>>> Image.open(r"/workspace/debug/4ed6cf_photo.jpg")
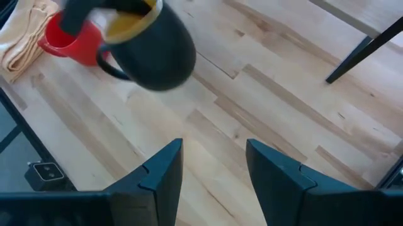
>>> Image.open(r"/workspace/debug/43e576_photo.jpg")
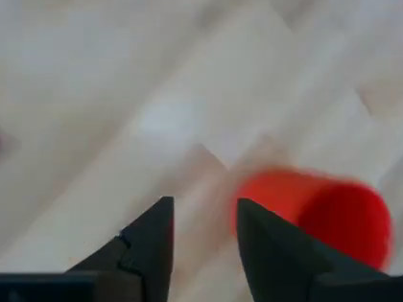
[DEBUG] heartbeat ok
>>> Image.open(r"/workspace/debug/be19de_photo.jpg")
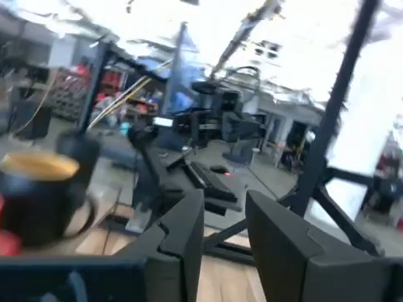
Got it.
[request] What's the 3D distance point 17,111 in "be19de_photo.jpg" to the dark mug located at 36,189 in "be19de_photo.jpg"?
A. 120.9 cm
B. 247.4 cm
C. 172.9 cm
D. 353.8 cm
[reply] D
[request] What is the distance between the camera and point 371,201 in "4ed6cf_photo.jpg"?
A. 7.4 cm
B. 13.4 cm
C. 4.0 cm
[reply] C
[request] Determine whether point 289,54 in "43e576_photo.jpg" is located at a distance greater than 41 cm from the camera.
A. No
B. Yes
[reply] A
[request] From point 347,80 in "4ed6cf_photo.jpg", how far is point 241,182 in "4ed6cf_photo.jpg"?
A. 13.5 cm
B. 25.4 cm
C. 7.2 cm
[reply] B
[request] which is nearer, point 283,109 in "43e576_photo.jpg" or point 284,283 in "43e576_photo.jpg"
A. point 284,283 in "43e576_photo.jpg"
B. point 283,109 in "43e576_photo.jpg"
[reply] A
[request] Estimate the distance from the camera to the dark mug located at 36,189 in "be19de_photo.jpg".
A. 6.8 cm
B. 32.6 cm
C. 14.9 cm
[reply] B
